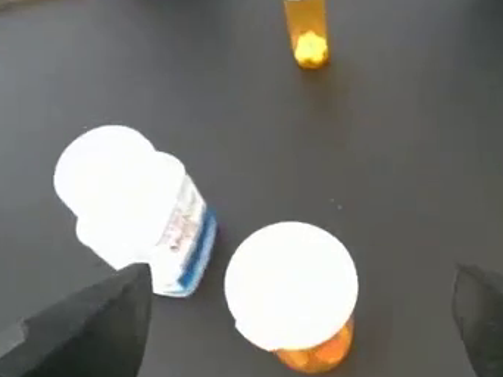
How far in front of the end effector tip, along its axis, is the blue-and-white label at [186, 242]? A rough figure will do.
Approx. 4 in.
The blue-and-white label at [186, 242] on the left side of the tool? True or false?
true
